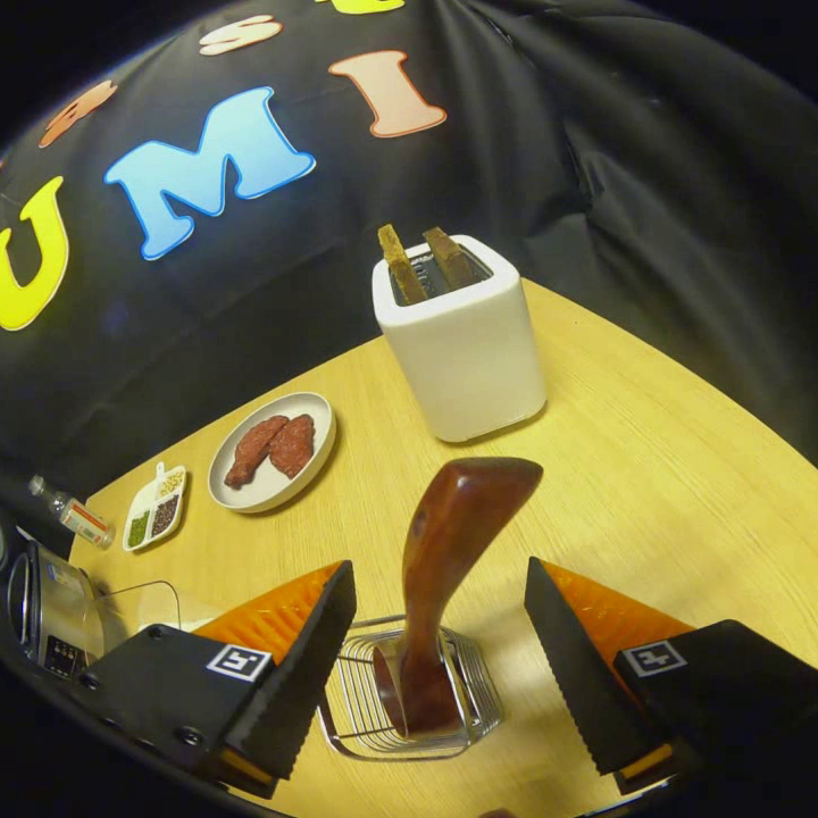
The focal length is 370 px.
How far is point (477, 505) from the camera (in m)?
0.09
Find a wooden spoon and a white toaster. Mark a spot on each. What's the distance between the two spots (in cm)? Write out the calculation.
Wooden spoon: pixel (447, 568), depth ≈ 9.7 cm
White toaster: pixel (464, 347), depth ≈ 28.8 cm
Gap in the image plane ≈ 11.4 cm
Depth gap = 28.8 - 9.7 = 19.1 cm
Straight-line distance = sqrt(gap in the image plane^2 + depth gap^2) = sqrt(11.4^2 + 19.1^2) = 22.2 cm
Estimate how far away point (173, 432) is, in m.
0.64
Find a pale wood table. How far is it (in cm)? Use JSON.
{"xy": [674, 477], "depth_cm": 26.1}
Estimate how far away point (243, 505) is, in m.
0.39
